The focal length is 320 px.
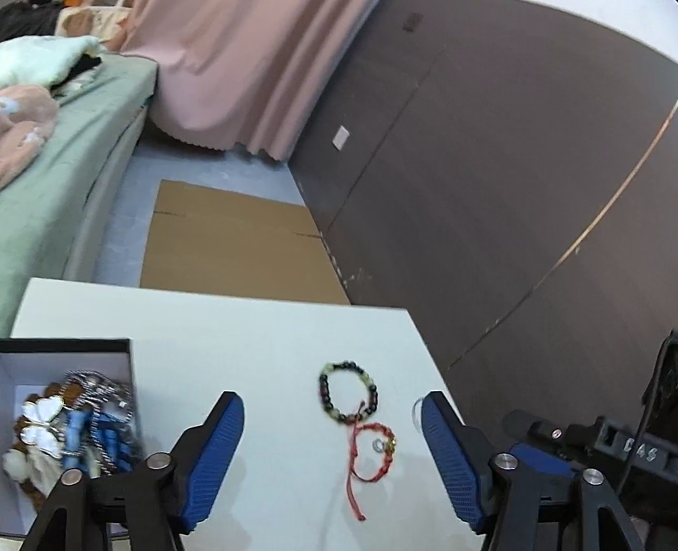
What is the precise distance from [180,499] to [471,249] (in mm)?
781

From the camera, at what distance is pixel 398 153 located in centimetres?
100.4

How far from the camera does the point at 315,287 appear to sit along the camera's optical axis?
1.101 metres

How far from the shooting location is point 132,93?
654 millimetres

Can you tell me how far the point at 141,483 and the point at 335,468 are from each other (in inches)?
8.04

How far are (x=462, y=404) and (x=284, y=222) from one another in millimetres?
964

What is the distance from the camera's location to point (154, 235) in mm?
916

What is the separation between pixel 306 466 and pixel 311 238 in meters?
1.139

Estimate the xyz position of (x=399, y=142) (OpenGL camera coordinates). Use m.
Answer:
(0.201, 0.445, -1.003)

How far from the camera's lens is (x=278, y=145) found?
5.175ft

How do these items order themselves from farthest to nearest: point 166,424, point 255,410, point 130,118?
point 130,118 → point 255,410 → point 166,424

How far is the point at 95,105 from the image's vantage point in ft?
1.579

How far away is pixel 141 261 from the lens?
0.819 metres

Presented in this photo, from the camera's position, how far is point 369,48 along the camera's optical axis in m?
1.222

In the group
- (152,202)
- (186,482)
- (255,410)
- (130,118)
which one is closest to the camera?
(186,482)

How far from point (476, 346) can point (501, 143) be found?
501 millimetres

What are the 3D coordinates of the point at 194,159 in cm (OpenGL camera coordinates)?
(-67.9, 57.1, -137.3)

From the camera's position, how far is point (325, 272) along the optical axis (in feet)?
3.901

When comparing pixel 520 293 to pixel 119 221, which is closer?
pixel 520 293

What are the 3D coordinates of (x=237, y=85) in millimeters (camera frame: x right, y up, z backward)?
(-432, 850, -1202)

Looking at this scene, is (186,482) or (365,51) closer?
(186,482)

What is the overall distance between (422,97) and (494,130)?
32.9cm

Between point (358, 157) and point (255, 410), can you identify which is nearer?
point (255, 410)
